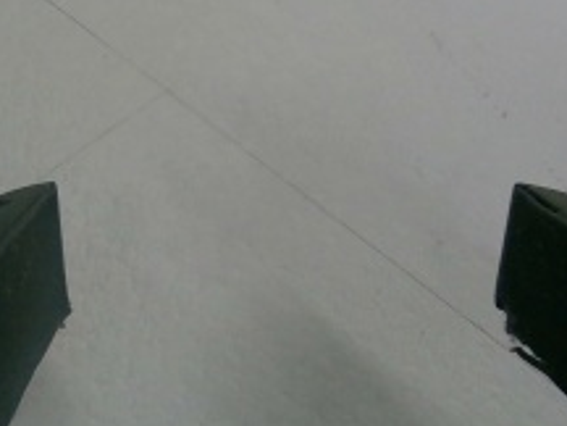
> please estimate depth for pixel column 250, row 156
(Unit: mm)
In camera coordinates, pixel column 250, row 156 has a depth of 171 mm.
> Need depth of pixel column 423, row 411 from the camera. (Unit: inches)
Looking through the camera, pixel column 423, row 411 is about 5.5 in away.
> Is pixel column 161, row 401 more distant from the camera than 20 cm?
No.
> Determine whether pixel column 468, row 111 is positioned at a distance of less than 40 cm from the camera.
Yes.
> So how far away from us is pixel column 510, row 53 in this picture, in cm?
The camera is separated from pixel column 510, row 53 by 21.4 cm.
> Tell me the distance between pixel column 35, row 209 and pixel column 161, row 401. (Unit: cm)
The direct distance between pixel column 35, row 209 and pixel column 161, row 401 works out to 6.5 cm.
